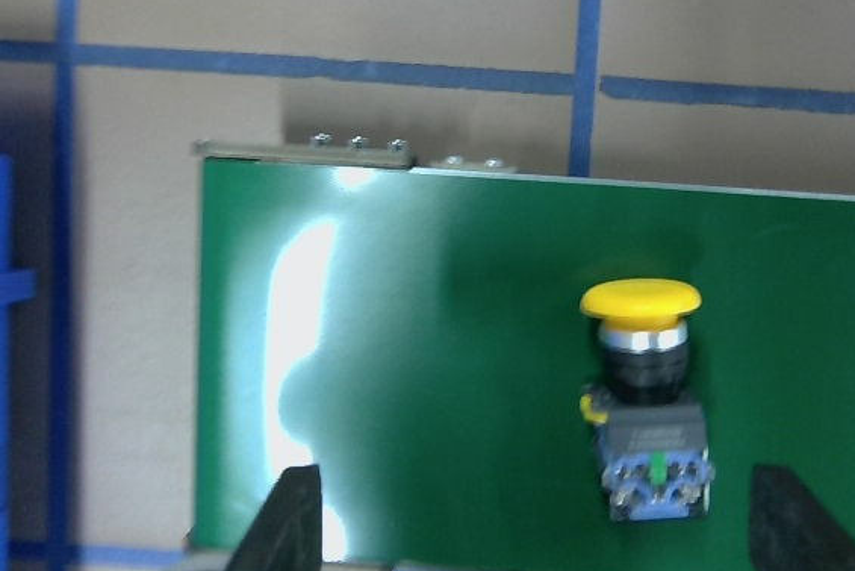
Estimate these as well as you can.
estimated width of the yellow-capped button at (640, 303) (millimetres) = 19
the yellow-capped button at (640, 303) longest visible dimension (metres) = 0.043
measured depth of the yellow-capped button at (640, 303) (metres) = 0.251
